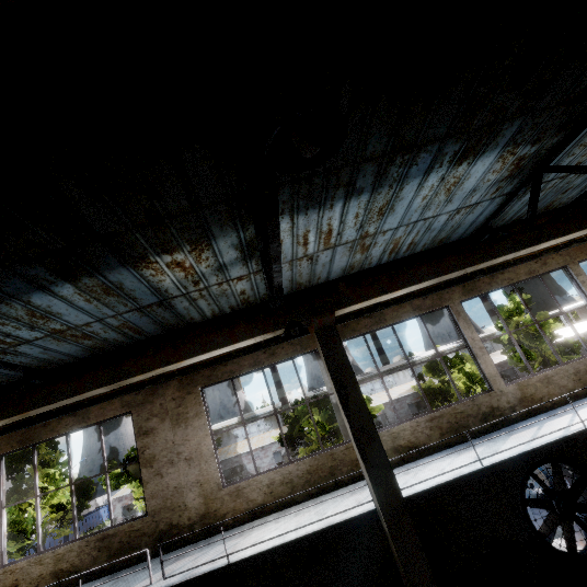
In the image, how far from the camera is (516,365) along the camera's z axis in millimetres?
27206

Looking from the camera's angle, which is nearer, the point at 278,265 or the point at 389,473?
the point at 278,265

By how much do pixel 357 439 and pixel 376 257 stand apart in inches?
218

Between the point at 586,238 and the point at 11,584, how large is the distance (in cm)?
1874

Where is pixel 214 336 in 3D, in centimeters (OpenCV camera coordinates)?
(-171, 90, 744)

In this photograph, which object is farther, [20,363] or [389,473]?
[20,363]

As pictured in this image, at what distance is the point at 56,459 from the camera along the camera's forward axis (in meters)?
25.5

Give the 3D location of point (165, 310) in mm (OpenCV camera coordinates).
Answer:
(-3361, 423, 9060)

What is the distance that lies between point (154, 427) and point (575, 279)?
13.4 meters

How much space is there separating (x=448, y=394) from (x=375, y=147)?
80.0 feet

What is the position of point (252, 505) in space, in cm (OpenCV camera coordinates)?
(-107, 537, 918)

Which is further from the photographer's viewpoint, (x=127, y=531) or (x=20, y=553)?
(x=20, y=553)

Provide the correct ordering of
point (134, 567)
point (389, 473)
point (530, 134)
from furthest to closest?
point (134, 567) > point (530, 134) > point (389, 473)

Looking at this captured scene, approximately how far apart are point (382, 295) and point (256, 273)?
3114 millimetres

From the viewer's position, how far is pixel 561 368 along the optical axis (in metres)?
10.4

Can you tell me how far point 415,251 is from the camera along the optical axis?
11363 mm

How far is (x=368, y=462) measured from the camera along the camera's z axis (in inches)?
265

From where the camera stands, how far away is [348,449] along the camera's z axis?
964 centimetres

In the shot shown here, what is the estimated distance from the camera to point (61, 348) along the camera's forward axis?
357 inches

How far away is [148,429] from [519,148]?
11351mm

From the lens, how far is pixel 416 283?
25.9 feet

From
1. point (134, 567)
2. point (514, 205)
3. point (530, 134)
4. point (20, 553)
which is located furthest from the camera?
point (20, 553)

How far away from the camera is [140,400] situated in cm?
994
